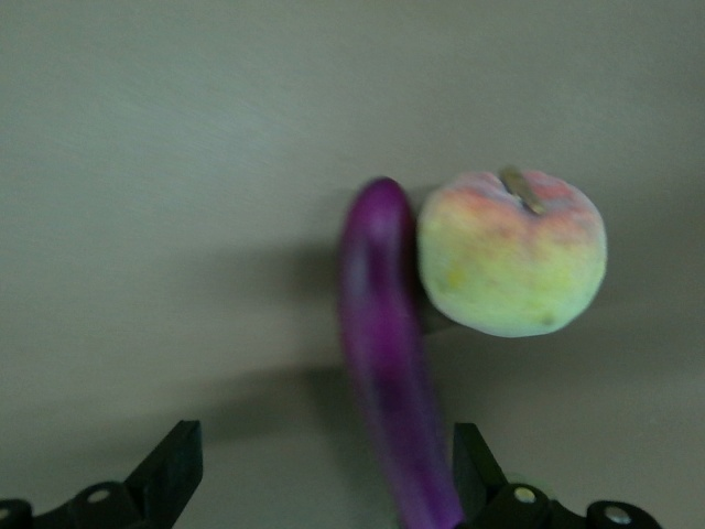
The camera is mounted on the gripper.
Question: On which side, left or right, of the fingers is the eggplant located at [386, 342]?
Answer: right

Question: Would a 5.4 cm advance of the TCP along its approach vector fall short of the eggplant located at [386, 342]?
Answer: nope

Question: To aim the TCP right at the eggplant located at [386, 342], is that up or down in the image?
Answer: up

